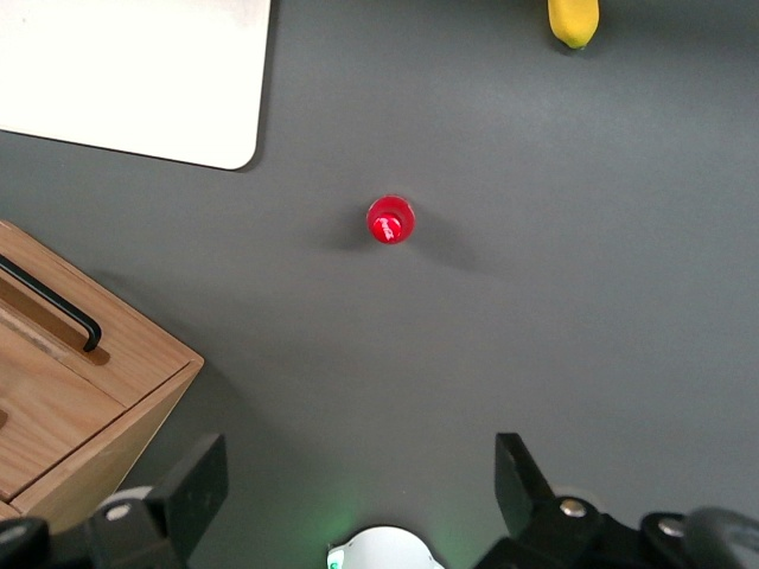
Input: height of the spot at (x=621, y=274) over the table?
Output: About 0.0 centimetres
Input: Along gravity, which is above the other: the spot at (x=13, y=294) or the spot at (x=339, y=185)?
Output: The spot at (x=13, y=294)
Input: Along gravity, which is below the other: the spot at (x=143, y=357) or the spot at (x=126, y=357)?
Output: The spot at (x=143, y=357)
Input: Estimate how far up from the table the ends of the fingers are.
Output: About 47.4 centimetres
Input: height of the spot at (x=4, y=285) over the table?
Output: About 11.8 centimetres
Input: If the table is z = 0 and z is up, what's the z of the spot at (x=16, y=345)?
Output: About 18.1 centimetres
